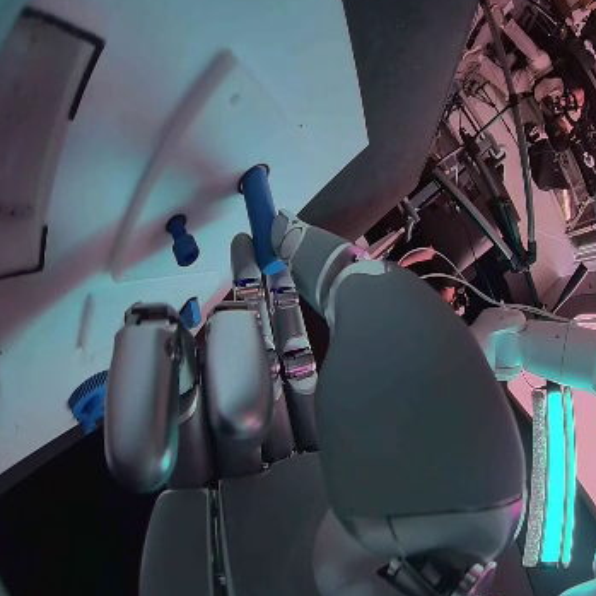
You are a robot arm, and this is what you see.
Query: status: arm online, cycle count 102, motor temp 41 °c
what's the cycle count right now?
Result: the cycle count is 102.
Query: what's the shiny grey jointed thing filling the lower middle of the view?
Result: it's a robot hand with metallic fingers and a thumb.
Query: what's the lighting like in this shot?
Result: it's dim and tinted, with a teal cast on the left and a pinkish one on the right.
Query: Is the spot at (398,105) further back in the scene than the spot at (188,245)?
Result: yep
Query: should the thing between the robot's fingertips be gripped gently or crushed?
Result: gently
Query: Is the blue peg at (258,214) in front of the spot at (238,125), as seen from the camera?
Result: nope
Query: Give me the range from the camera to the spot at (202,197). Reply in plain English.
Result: The camera is 12 centimeters from the spot at (202,197).
